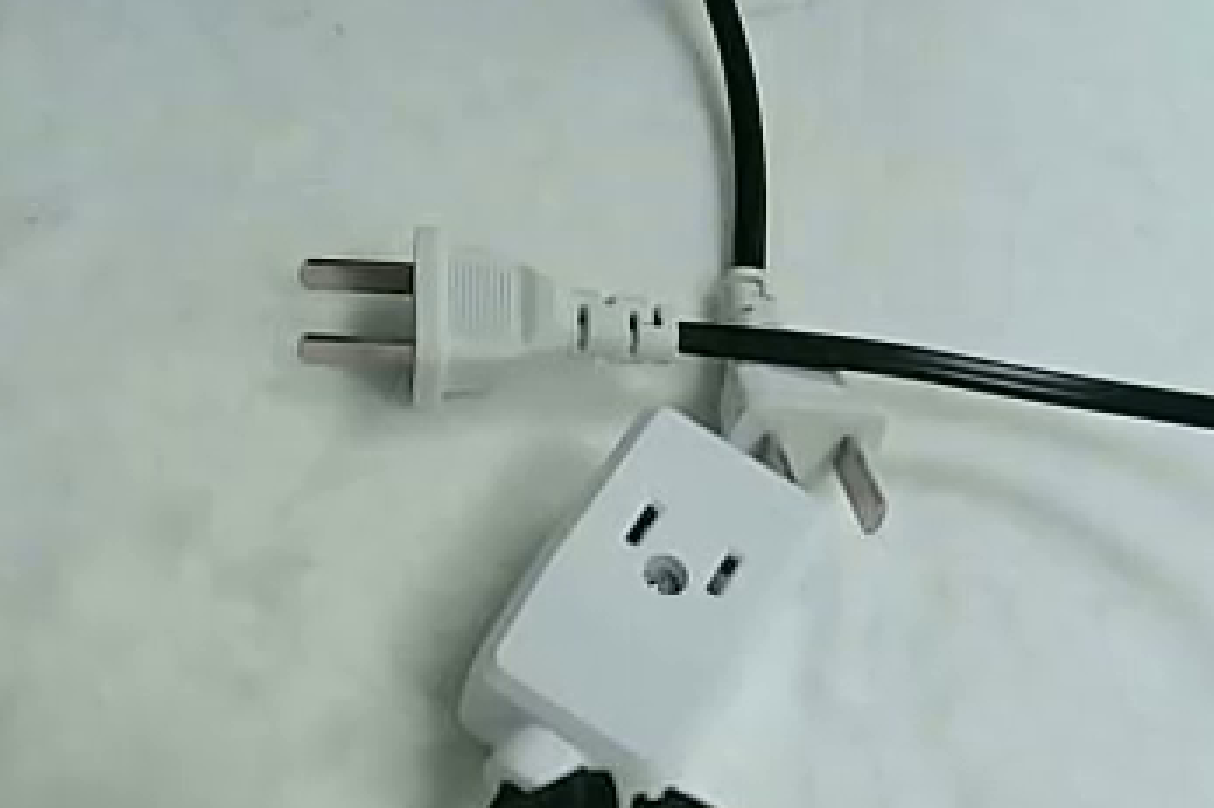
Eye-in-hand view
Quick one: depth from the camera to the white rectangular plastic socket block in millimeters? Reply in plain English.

The depth of the white rectangular plastic socket block is 220 millimetres.

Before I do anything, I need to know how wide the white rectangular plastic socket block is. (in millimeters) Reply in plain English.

The estimated width of the white rectangular plastic socket block is 32 millimetres.

